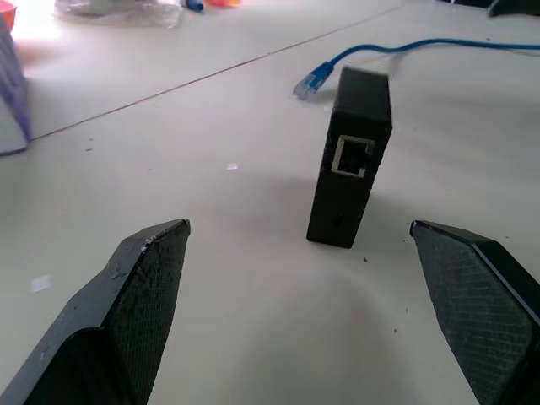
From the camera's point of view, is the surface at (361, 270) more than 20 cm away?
no
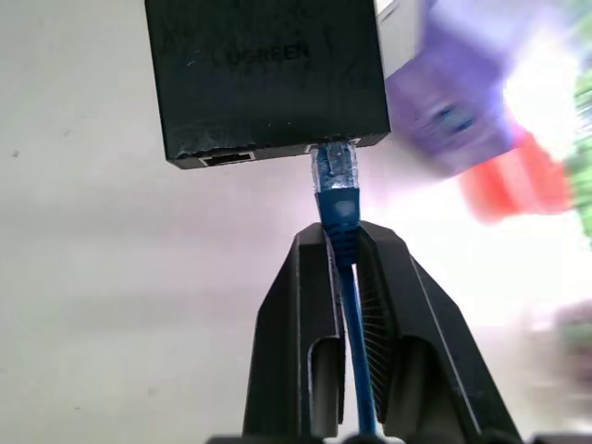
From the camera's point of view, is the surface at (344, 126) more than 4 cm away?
yes
